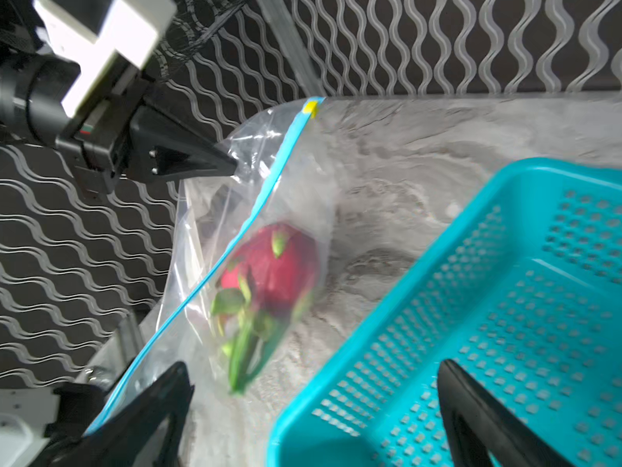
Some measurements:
**How far away does the spot at [353, 57] sit from the point where this was shot? Report lengths in cm. Digits only.**
61.3

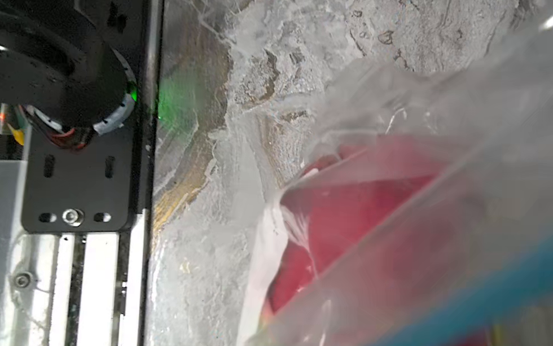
**How far away does the spot at [130, 106] sit from the point where this was shot? Report lengths in cm. Digits only.**
30.4

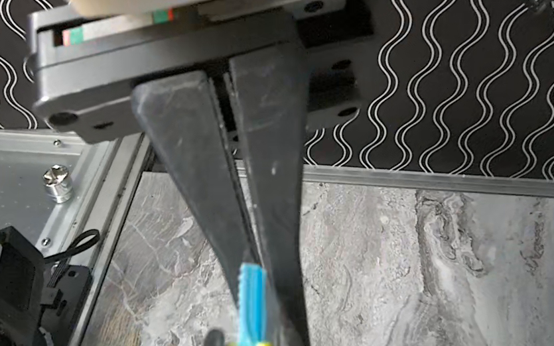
**How far away does the spot at [454, 326] sit from the point where this was shot? Report lengths in cm. Digits only.**
46.4

